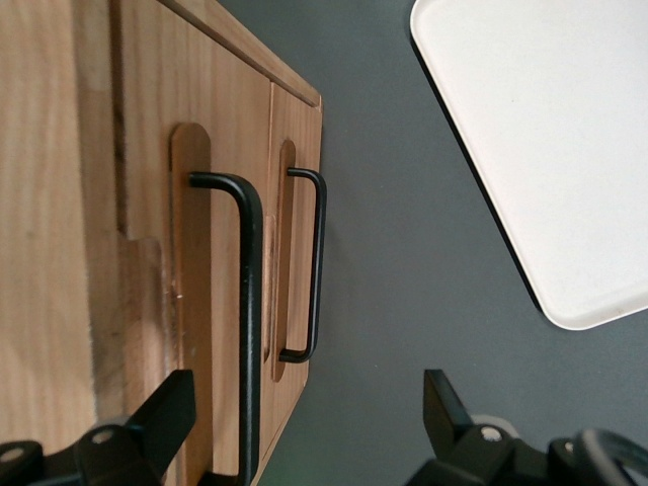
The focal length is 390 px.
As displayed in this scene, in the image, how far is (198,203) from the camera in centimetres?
18.1

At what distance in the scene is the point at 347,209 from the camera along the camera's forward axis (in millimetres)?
449

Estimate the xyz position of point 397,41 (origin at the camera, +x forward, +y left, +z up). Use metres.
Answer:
(0.403, -0.071, 0.210)

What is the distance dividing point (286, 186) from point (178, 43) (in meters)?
0.157

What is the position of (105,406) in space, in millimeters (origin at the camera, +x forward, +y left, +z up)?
(139, 80, -59)

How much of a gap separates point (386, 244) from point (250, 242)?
0.293 meters

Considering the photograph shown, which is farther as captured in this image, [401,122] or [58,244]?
[401,122]

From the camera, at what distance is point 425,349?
0.461 meters

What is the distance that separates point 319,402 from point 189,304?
0.373 meters

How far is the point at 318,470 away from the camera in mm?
523

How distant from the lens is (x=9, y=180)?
0.124 metres

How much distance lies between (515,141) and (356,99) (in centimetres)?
17.1

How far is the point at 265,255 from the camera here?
29.3cm

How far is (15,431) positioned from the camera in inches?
5.66

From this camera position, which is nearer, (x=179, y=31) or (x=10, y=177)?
(x=10, y=177)

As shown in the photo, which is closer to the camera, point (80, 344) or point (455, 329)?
point (80, 344)

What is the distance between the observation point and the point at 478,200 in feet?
1.369

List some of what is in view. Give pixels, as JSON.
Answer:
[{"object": "long black wire handle", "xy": [249, 303]}]
